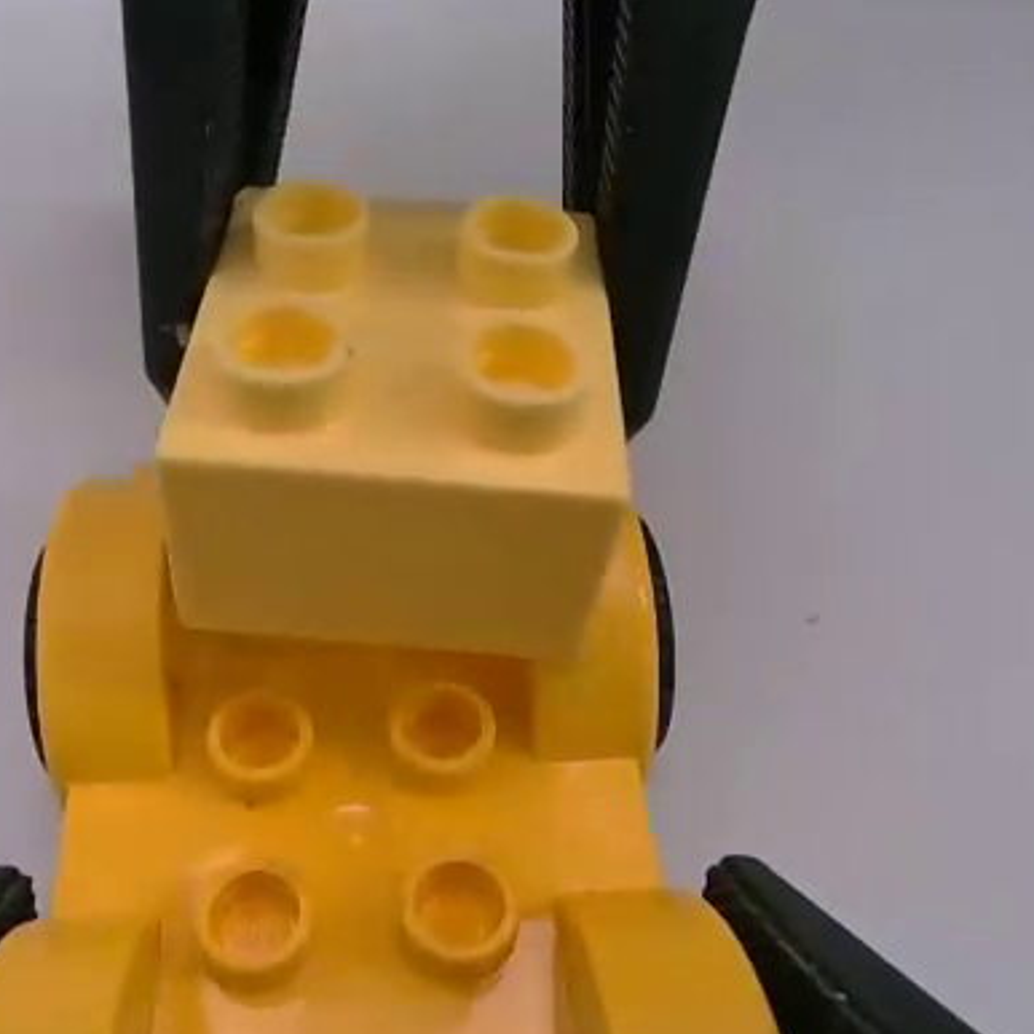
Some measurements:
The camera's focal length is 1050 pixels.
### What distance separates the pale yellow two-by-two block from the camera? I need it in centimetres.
7.5 centimeters.

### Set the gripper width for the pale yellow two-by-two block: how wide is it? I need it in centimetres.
3.2 centimeters.

